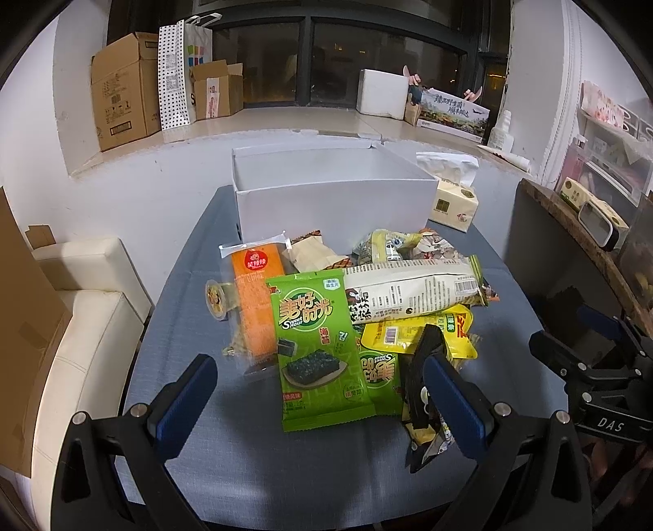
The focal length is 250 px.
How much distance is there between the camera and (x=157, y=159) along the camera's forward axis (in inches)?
18.08

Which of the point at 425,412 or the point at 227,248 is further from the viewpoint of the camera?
the point at 227,248

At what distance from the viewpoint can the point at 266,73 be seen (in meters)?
0.73

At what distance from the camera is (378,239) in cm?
29.5

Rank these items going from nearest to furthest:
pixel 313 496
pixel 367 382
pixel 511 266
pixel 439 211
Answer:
pixel 313 496
pixel 367 382
pixel 439 211
pixel 511 266

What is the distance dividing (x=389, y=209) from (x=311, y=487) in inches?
13.52

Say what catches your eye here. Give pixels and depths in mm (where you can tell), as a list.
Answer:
- orange packet (255, 294): 248 mm
- cream sofa (78, 319)
- green seaweed packet (318, 351): 212 mm
- yellow bag (417, 330)
- blue-grey table (184, 327): 263 mm
- brown cardboard sheet (25, 327)

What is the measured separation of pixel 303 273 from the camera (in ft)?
0.83

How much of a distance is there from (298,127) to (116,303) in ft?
2.40

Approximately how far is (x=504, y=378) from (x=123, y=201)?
0.90 meters

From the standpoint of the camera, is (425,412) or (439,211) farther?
(439,211)

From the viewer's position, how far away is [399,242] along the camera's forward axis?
29.2 centimetres

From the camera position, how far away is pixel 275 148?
40.8 cm

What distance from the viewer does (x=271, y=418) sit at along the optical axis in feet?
0.67

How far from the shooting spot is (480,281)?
25.8 centimetres

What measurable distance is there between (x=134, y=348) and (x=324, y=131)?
883 mm

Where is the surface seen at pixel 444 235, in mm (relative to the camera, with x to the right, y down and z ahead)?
(234, -91, 435)

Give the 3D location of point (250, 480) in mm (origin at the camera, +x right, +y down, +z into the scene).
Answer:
(-61, 168, 158)
